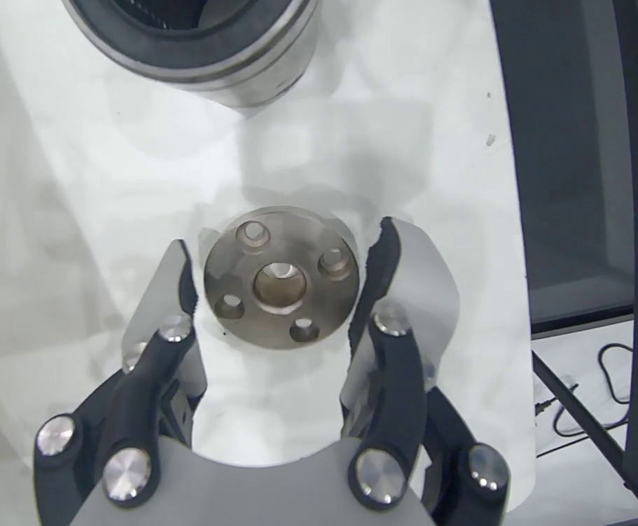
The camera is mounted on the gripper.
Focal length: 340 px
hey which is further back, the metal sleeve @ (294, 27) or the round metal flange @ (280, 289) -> The round metal flange.
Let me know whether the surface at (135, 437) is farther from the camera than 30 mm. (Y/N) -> Y.
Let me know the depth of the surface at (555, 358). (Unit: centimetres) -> 83.9 cm.
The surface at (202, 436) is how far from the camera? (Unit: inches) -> 7.1 in.
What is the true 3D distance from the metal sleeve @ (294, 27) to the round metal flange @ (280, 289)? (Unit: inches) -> 3.2 in.
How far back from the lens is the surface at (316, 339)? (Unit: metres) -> 0.121 m.
